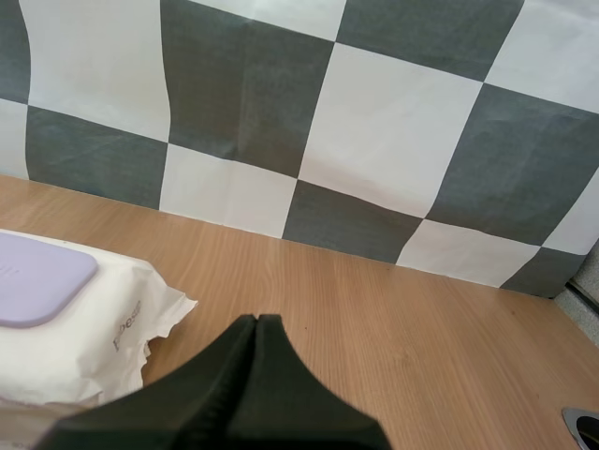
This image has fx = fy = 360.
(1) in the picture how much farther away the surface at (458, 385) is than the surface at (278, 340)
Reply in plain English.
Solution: 22.8 centimeters farther.
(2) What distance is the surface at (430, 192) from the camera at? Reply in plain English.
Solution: The depth is 40.7 centimeters.
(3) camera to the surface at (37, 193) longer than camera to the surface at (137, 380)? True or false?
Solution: true
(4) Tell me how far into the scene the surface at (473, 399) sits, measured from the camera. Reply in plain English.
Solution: That's 31.3 centimeters.
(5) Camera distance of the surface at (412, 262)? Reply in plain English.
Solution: Somewhere near 47.6 centimeters.
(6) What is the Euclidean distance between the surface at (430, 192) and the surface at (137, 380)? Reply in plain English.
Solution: roughly 33.8 centimeters
